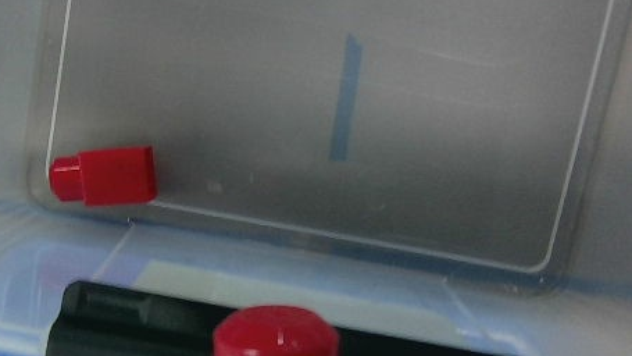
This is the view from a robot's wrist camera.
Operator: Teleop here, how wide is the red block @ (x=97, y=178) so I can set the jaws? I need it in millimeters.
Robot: 30 mm.
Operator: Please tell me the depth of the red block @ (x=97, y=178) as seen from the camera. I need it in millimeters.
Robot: 356 mm.
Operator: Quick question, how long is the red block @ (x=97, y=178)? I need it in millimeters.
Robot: 59 mm.
